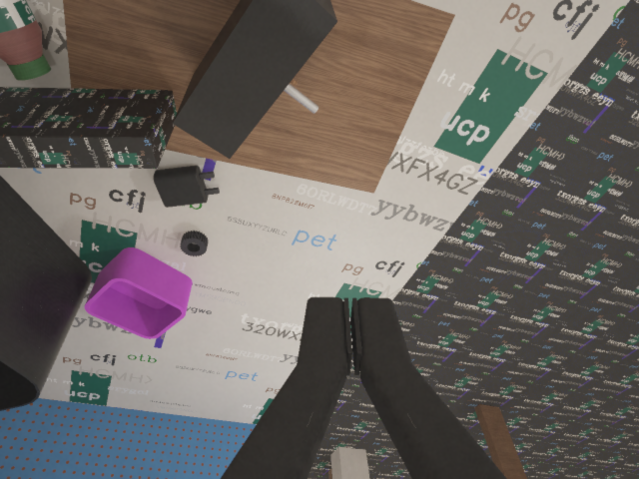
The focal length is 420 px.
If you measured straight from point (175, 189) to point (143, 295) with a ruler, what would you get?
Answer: 8.5 in
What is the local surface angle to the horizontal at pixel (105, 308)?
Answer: 90°
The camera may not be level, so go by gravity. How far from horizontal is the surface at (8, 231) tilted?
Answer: 90°
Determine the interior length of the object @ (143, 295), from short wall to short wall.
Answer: 3.8 in
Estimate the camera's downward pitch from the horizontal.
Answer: 48°
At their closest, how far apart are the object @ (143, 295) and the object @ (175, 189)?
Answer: 3.9 in
